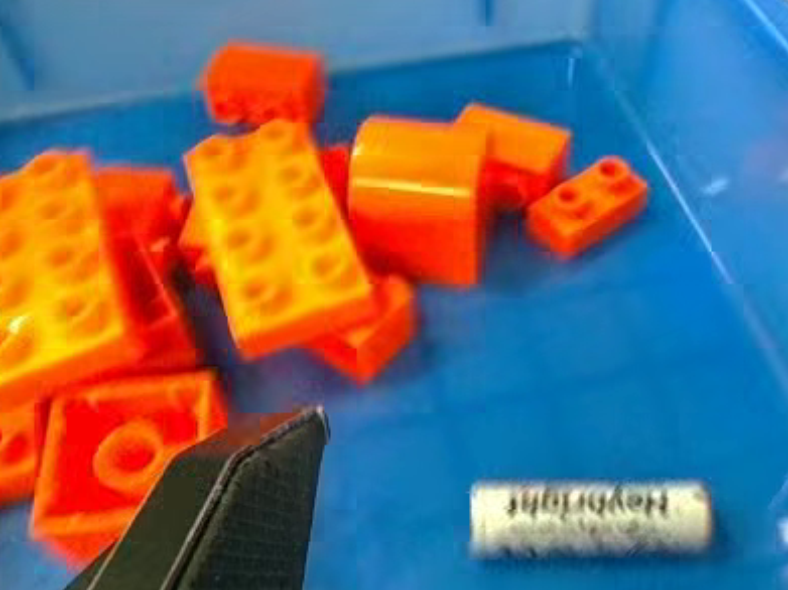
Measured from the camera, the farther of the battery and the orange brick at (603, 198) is the orange brick.
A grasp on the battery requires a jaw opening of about 1.4 cm.
